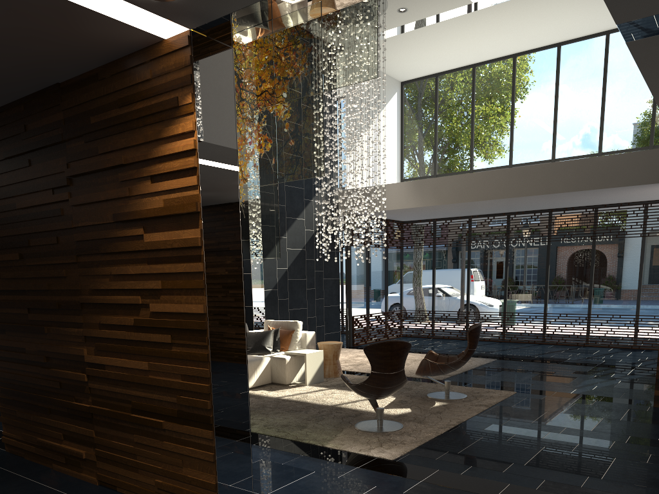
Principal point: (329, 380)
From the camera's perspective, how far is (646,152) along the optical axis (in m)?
8.37

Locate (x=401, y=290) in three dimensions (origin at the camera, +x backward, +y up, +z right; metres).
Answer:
(-13.74, 2.23, 1.78)

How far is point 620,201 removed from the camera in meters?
10.3

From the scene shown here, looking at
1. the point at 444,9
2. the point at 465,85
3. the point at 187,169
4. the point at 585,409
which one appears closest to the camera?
the point at 187,169

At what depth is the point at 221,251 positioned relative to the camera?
324cm

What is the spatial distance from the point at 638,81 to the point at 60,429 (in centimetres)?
1139

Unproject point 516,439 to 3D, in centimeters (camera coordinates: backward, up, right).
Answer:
(-511, -55, 172)

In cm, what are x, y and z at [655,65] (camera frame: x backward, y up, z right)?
(-357, 202, 210)

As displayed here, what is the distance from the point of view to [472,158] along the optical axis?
12.2 m

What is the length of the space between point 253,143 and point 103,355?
2016 mm

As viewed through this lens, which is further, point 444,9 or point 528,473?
point 444,9

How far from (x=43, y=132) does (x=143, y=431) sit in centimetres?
220

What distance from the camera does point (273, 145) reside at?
4253 millimetres

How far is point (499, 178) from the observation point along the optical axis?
9.70 m

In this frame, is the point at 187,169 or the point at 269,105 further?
the point at 269,105

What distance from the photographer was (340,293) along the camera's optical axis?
38.4 feet

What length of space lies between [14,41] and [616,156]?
847cm

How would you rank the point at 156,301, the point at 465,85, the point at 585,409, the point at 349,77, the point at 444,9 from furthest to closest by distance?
the point at 465,85 > the point at 444,9 > the point at 585,409 > the point at 349,77 > the point at 156,301

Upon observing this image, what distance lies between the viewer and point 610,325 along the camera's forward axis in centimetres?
1106

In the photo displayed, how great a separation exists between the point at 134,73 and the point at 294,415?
3.70 meters

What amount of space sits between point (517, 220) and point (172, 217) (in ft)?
33.6

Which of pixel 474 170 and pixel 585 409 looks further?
pixel 474 170

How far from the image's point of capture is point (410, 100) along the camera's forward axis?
12854 millimetres
